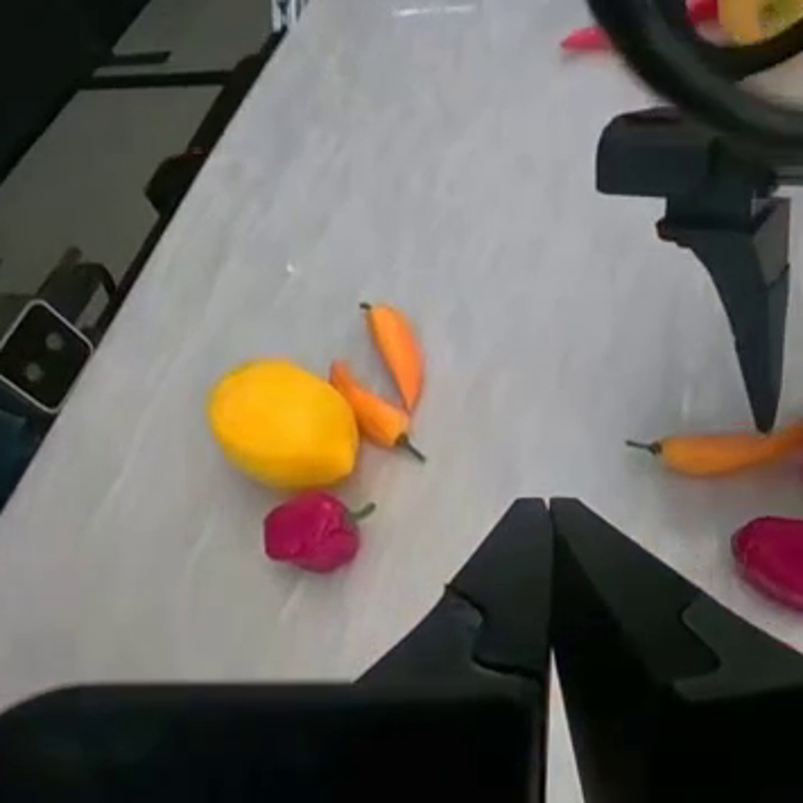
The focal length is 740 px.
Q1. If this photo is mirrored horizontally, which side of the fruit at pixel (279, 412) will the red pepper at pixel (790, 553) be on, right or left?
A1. left

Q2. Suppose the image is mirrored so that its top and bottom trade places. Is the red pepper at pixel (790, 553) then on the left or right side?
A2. right

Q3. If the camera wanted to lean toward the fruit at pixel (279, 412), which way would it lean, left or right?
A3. left

